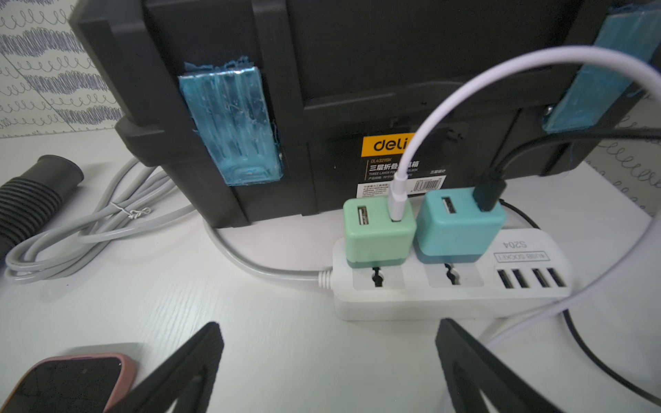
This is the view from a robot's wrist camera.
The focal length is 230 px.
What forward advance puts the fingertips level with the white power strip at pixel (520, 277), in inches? 2.3 in
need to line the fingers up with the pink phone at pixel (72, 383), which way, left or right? Left
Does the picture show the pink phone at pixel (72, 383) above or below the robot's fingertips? Below
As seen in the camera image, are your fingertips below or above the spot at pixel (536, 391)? Above
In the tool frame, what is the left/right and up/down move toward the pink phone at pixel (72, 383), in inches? Left by 6.7 in, then down by 3.2 in
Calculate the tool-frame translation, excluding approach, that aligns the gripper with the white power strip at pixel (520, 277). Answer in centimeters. Right by 13.2 cm, then down by 2.7 cm
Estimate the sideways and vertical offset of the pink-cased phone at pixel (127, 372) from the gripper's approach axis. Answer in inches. Left by 5.4 in, then down by 3.1 in
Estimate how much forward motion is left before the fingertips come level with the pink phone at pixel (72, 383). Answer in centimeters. 2.3 cm
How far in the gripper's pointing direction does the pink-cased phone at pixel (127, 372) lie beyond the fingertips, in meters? 0.029 m
